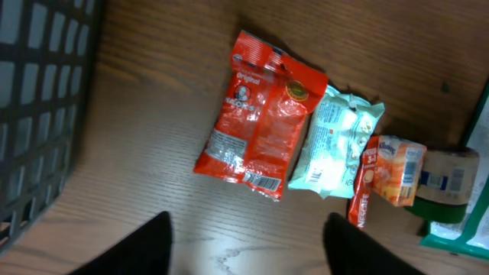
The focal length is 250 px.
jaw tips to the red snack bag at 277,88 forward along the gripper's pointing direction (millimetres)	186
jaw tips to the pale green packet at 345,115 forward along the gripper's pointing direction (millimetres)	195
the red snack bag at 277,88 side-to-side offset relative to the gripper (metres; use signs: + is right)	0.03
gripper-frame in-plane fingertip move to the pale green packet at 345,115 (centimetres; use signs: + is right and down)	(11, 3)
